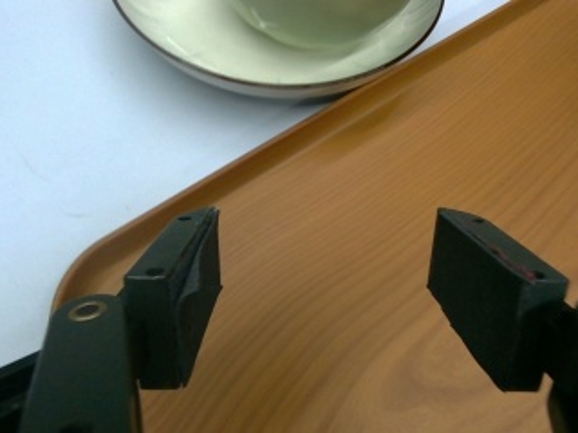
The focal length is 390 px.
* **farther from lens, point (512,347) or the white table at (15,136):** The white table at (15,136).
* **closer to viewer point (185,318) vs the plate at (205,55):** Point (185,318).
* **farther of point (107,285) and the pale green bowl at (313,18):** The pale green bowl at (313,18).
* **dist the white table at (15,136) to the pale green bowl at (313,18):** 6 inches.
* **point (107,285) ↔ the plate at (205,55) distance:** 5 inches.
* **depth of point (264,65):** 8 inches.
* **depth of point (382,91):** 8 inches.
